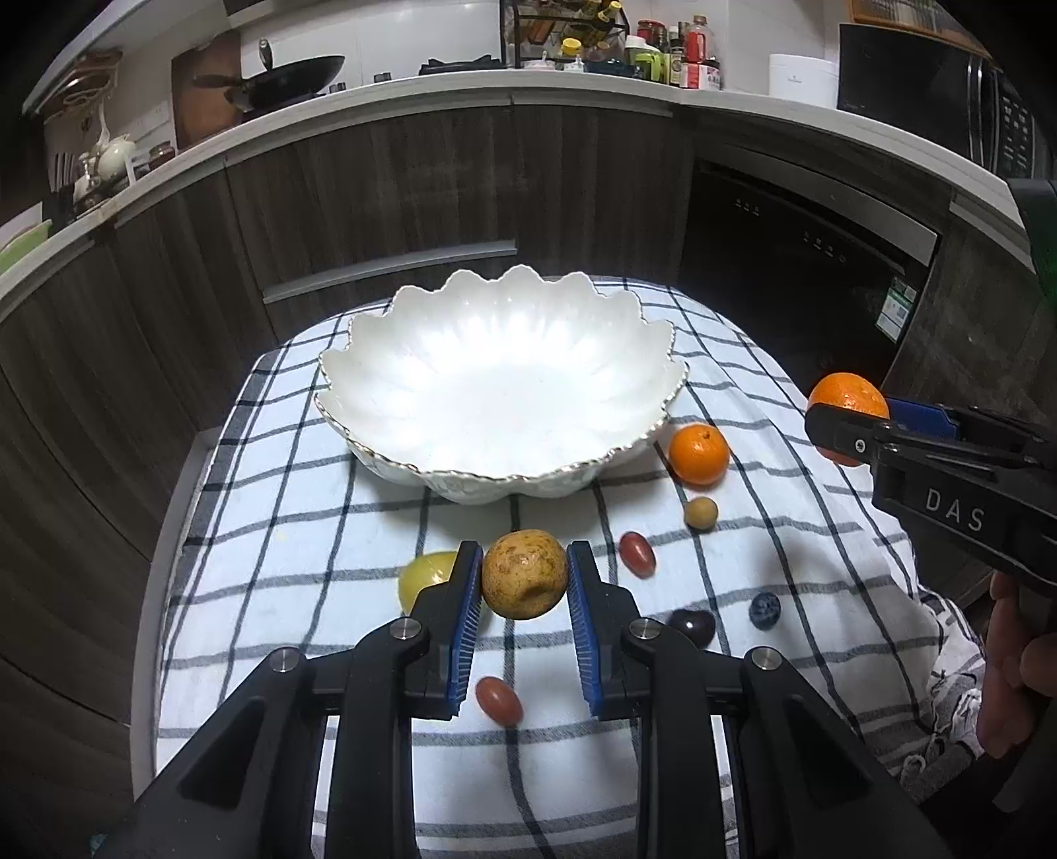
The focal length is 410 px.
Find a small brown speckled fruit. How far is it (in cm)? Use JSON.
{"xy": [522, 577], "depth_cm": 10.3}
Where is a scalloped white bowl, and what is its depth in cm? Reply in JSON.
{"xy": [479, 392], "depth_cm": 35.0}
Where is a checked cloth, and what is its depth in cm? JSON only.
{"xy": [295, 550], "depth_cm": 24.5}
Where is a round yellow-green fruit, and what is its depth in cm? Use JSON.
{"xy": [431, 567], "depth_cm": 19.2}
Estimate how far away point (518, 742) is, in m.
0.166
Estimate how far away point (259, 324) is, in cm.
77.0
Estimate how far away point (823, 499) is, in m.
0.248
